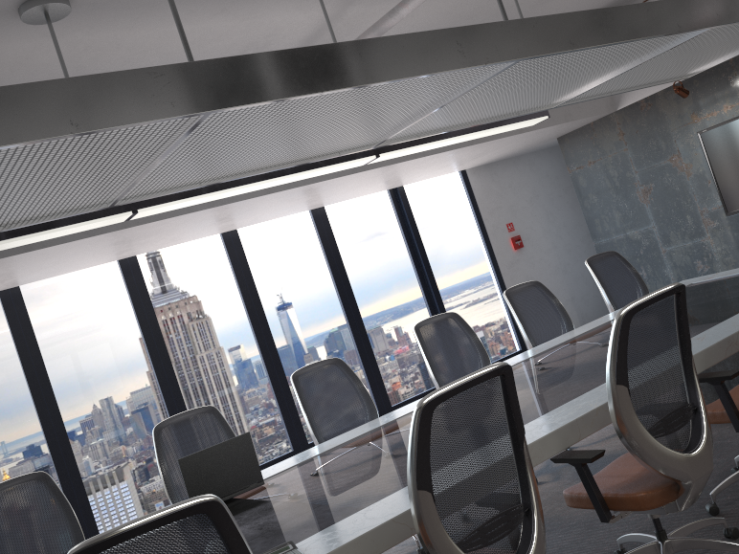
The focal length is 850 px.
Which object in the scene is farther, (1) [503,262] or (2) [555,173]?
(2) [555,173]

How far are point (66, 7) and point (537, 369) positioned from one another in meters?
3.19

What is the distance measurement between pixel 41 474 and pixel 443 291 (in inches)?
259

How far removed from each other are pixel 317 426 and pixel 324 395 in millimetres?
208

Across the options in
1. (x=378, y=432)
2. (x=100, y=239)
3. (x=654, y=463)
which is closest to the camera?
(x=654, y=463)

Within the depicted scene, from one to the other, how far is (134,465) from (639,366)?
20.1ft

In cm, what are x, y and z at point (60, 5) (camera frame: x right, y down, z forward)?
(-152, -134, 415)

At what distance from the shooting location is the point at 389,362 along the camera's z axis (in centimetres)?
989

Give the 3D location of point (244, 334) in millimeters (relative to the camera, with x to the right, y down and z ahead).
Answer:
(-1323, 608, 9016)

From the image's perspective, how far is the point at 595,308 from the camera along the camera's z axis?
11.7m

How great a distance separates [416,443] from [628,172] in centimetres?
817

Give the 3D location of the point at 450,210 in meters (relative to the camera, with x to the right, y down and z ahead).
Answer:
(1.02, -0.84, 10.73)

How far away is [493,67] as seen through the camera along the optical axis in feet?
13.2

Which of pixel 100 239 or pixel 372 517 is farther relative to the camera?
pixel 100 239

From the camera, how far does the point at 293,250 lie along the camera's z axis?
9512 mm

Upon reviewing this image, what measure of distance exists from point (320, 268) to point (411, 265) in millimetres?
1263

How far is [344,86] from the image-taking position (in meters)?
3.38

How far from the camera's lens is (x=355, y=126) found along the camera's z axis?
4.35 meters

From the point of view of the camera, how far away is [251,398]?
8919 millimetres

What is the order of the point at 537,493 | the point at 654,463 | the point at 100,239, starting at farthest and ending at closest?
1. the point at 100,239
2. the point at 654,463
3. the point at 537,493

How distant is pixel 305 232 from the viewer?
9.64 meters

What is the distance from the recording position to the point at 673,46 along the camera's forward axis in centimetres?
508

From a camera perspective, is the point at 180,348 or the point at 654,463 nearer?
the point at 654,463
